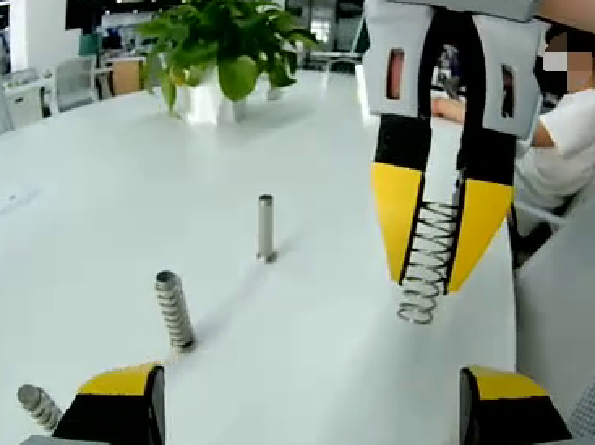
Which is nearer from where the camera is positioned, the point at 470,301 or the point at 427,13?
the point at 427,13

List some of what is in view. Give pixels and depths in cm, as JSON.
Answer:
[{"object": "sprung pin", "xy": [172, 309], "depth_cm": 18.8}, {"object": "spring", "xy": [428, 264], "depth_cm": 13.6}, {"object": "bare metal pin", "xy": [266, 227], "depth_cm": 27.6}]

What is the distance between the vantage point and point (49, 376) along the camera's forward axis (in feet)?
0.536

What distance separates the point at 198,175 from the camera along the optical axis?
44.4cm

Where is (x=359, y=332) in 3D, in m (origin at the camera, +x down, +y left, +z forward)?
(0.076, -0.042, 0.226)

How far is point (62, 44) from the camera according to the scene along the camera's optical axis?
11.709 ft

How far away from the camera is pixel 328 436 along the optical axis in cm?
15.7

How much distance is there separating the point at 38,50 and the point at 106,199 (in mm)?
5036

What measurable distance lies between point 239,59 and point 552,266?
0.579m

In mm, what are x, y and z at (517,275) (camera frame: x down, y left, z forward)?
(53, -218, 287)

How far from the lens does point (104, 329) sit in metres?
0.207

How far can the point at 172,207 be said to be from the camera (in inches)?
14.31

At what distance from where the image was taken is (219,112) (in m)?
0.667

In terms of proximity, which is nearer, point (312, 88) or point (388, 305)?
point (388, 305)

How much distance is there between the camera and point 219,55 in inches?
22.13

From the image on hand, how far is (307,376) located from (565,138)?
963 millimetres

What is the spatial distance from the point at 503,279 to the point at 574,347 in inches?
4.40
